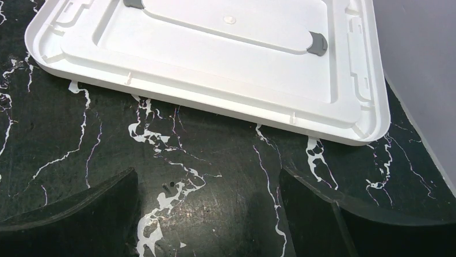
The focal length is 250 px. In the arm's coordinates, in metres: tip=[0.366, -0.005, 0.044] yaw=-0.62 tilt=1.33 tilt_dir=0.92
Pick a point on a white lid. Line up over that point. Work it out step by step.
White lid: pixel (216, 56)
Spot straight below the gripper: (195, 184)
Offset right in the image ≈ 0.016 m
Offset up in the image ≈ 0.115 m
Image right, in the arm's axes = (cos(yaw), sin(yaw)) = (cos(-0.62), sin(-0.62)) = (0.814, -0.581)
Image up, in the arm's axes = (-sin(yaw), cos(yaw)) = (0.581, 0.814)
Move = offset right × image right + offset up × image up = 0.016 × (0.814, -0.581) + 0.115 × (0.581, 0.814) = (0.080, 0.084) m
Target = tip + move = (0.366, -0.005) + (0.080, 0.084) = (0.446, 0.079) m
Length of the move = √(0.080² + 0.084²) = 0.116 m
Already lined up (within 0.02 m)? 0.116 ≥ 0.02, so no
